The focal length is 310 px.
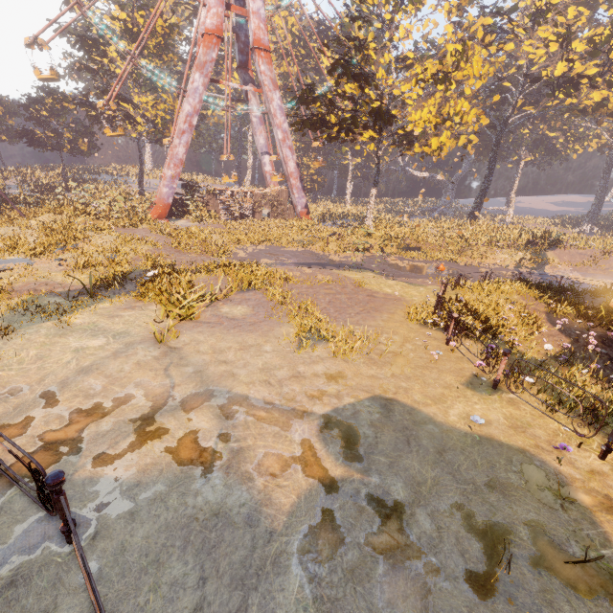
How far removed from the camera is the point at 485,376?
23.7ft

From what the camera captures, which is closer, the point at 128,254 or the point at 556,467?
the point at 556,467

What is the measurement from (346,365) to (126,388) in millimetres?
4607

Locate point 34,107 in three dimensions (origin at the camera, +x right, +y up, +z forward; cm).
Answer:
(-3345, 2440, 3762)

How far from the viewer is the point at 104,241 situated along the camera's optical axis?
16.2m

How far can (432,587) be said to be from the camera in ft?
10.7

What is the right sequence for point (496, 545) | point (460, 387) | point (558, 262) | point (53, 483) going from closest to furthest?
point (53, 483) < point (496, 545) < point (460, 387) < point (558, 262)

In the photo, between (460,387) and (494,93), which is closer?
(460,387)

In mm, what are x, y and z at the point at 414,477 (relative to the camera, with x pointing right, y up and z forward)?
(1592, -2525, 4527)

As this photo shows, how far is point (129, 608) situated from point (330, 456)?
9.24 ft

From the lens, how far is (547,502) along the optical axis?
434 cm

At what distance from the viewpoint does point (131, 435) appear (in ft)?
16.0

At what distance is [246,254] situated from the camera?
66.0 feet

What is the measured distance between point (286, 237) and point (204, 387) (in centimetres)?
2078

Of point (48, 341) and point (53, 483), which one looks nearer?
point (53, 483)

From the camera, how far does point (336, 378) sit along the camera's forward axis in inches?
266

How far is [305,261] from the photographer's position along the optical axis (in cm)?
1942

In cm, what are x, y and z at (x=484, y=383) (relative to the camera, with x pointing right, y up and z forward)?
(397, -172, 685)

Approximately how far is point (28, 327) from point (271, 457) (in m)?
7.02

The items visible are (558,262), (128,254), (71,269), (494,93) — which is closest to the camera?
(71,269)

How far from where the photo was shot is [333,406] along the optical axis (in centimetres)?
587

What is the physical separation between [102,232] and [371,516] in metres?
20.3

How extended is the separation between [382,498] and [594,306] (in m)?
13.9
